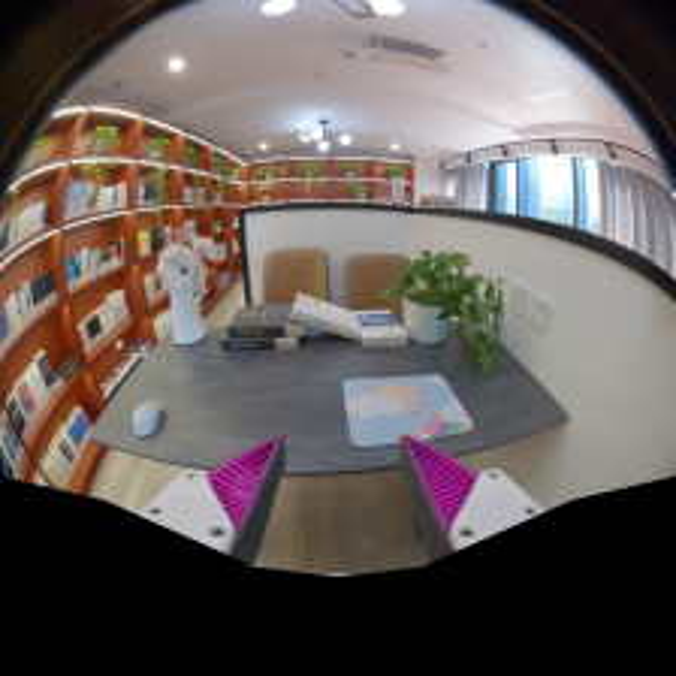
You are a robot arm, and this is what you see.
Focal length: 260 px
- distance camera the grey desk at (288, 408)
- ~52.8 cm.
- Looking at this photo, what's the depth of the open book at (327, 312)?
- ~81.1 cm.
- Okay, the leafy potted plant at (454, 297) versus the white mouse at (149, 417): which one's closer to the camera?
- The white mouse.
